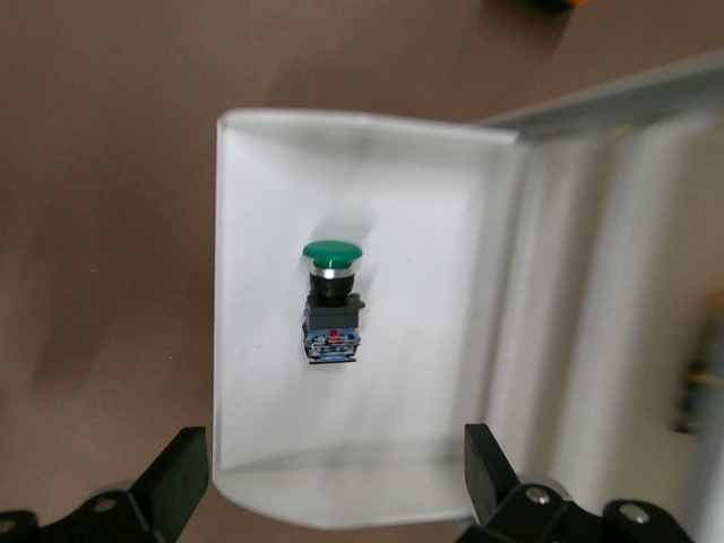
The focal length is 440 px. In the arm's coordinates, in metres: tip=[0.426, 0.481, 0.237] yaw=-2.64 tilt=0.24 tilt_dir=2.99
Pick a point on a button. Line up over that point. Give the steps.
Button: at (333, 285)
Spot straight below the gripper: (309, 320)
Gap right in the picture: about 0.016 m
Gap up in the picture: about 0.020 m
Picture right, in the arm's axes = (cos(yaw), sin(yaw)) = (cos(-2.64), sin(-2.64)) = (-0.877, -0.481)
Picture up, in the arm's axes = (-sin(yaw), cos(yaw)) = (0.481, -0.877)
Move = gap right * picture right + gap up * picture up = 0.016 * (-0.877, -0.481) + 0.020 * (0.481, -0.877) = (-0.004, -0.025) m
Target = tip + move = (0.426, 0.481) + (-0.004, -0.025) = (0.422, 0.456) m
Distance to move = sqrt((-0.004)^2 + (-0.025)^2) = 0.025 m
Lined up already (within 0.02 m)? 0.025 >= 0.02, so no
